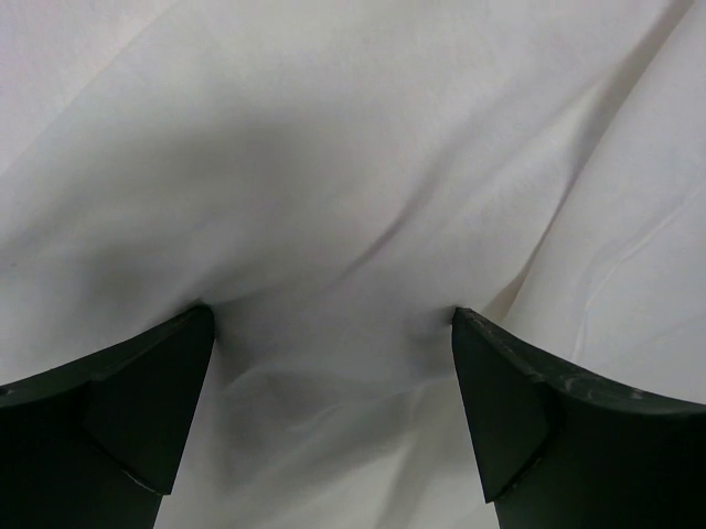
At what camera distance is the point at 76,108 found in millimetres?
118

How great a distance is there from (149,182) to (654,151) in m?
0.182

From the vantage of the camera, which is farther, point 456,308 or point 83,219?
point 456,308

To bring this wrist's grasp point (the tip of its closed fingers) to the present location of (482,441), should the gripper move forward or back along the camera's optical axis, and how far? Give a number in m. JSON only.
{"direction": "back", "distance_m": 0.035}

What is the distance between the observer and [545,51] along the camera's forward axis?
0.145 meters

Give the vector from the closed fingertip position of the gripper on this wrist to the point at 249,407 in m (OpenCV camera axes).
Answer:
(-0.030, 0.035, 0.012)

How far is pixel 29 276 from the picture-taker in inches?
5.07

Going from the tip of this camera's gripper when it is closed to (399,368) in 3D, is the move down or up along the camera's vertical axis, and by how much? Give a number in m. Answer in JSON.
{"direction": "down", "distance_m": 0.022}

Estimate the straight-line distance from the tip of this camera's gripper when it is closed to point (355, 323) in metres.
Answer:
0.012

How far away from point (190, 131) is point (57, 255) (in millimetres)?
54

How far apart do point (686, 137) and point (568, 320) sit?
0.084 m

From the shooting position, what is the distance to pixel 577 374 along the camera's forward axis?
8.7 cm

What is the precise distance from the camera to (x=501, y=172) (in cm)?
15.4

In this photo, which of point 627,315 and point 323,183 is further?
point 627,315

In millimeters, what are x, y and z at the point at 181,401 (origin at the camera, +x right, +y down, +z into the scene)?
(-47, 38, 124)

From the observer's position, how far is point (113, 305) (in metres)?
0.138

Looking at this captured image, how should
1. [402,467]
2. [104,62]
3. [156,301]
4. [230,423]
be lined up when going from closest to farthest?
[104,62]
[156,301]
[230,423]
[402,467]

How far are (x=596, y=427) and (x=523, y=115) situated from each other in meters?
0.119

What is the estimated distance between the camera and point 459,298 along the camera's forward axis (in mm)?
165

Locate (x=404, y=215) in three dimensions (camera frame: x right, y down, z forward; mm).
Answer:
(21, -18, 150)

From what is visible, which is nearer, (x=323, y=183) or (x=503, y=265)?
(x=323, y=183)

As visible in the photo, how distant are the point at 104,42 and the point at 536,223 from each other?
152 millimetres

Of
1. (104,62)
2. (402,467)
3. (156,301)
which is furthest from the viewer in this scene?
(402,467)

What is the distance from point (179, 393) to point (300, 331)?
0.046m

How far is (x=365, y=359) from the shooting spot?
16.3 centimetres

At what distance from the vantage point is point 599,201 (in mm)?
166

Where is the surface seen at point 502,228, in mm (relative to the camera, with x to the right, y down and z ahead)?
(59, -15, 161)
